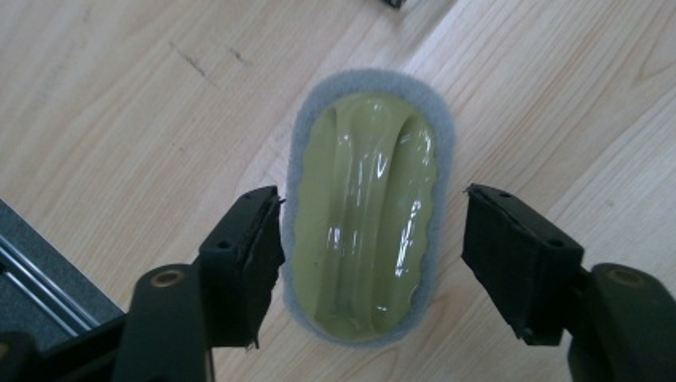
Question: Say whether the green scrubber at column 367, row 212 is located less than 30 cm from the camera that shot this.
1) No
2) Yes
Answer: 2)

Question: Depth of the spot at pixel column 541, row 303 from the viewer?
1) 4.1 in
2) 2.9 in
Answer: 2)

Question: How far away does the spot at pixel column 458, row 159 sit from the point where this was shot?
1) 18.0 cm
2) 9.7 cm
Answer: 1)

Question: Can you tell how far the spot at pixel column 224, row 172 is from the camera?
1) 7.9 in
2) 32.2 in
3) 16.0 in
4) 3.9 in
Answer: 1)

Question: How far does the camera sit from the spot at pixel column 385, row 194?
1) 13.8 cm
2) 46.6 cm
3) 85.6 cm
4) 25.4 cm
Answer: 1)

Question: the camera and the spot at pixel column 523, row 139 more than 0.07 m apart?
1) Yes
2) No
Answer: 1)

